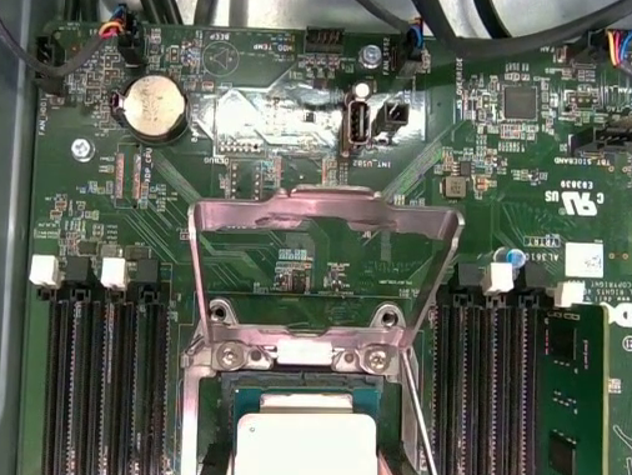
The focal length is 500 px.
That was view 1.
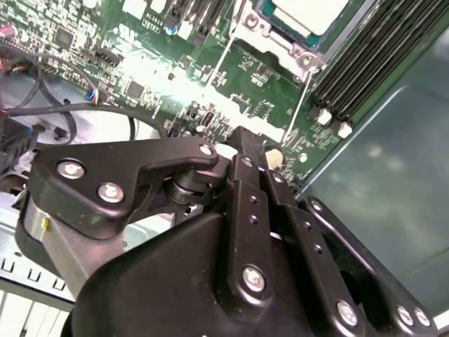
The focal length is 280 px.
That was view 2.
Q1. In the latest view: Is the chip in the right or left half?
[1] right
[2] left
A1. 2

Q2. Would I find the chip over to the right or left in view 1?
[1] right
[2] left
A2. 1

